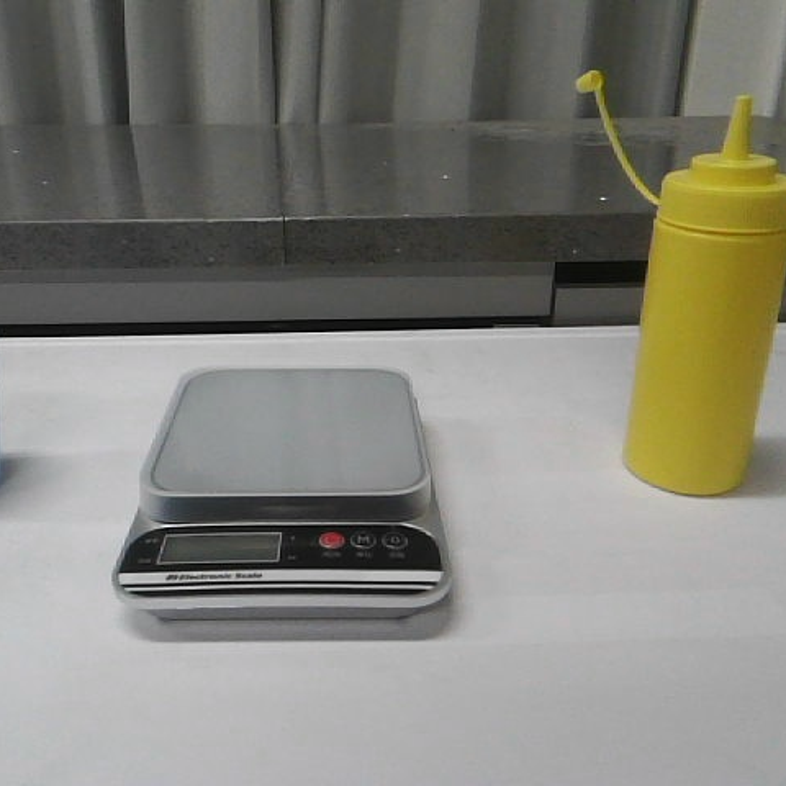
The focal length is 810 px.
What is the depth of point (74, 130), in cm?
129.3
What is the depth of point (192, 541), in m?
0.373
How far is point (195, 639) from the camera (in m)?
0.339
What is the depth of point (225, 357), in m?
0.620
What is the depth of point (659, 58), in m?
1.184
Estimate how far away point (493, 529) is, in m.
0.408
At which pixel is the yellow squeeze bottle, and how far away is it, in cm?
(714, 279), 38.9 cm
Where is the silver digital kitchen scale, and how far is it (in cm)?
(267, 493), 37.8 cm
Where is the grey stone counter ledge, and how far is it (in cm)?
(421, 192), 129.1 cm
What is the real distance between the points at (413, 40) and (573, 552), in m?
1.031
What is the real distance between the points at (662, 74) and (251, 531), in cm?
109.5
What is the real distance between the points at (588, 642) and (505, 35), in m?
1.092
